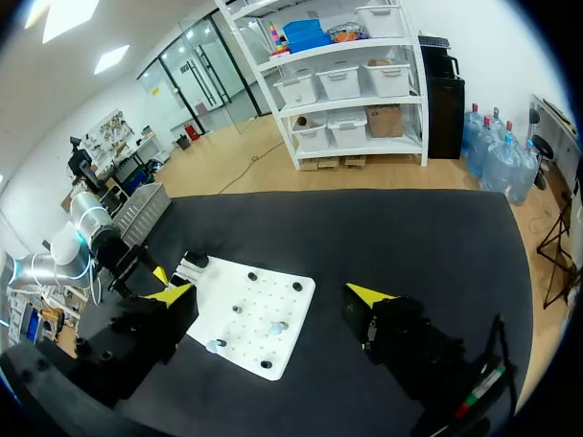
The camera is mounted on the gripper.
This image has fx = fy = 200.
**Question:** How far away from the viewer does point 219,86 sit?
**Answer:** 258.7 cm.

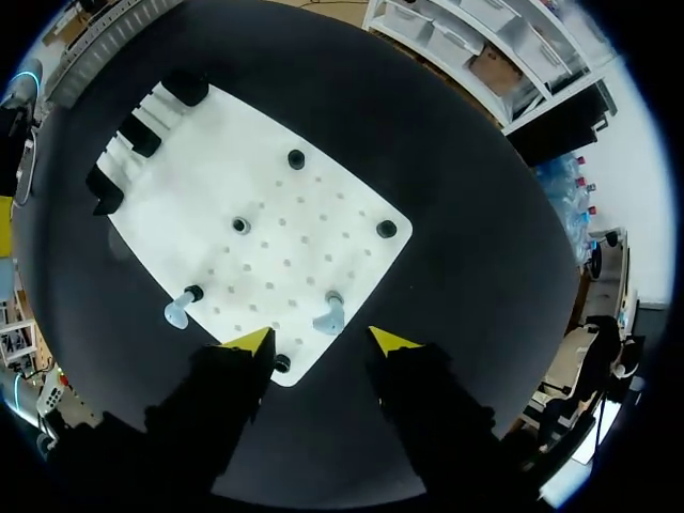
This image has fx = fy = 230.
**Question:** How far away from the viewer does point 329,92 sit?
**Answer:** 16.4 cm.

